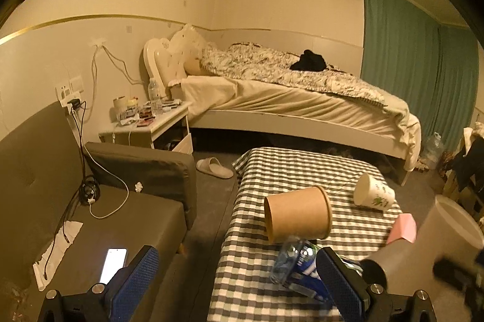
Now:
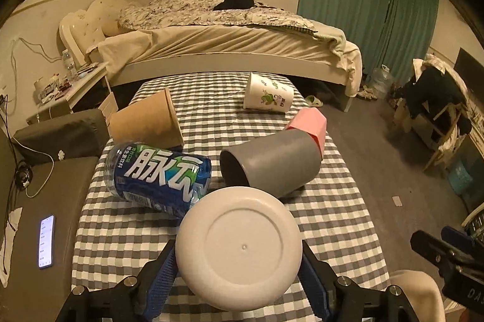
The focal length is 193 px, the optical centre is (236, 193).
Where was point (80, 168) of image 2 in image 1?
[162, 211]
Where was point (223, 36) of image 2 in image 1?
[304, 101]
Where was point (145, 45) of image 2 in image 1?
[230, 95]
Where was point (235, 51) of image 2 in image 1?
[314, 118]
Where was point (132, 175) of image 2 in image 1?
[312, 275]
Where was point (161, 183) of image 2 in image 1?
hidden
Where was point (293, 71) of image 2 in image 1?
[363, 144]
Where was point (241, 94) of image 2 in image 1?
[349, 186]
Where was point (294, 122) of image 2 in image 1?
[404, 233]
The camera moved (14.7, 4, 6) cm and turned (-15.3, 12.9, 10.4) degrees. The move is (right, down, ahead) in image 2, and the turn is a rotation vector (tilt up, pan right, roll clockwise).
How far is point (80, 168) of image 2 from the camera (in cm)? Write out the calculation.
Same point in image 1: (162, 211)
Lens distortion: too large to triangulate
Estimated depth ~ 50.0 cm
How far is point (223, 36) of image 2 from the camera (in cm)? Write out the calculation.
Same point in image 1: (304, 101)
Lens distortion: too large to triangulate
Estimated depth ~ 86.4 cm
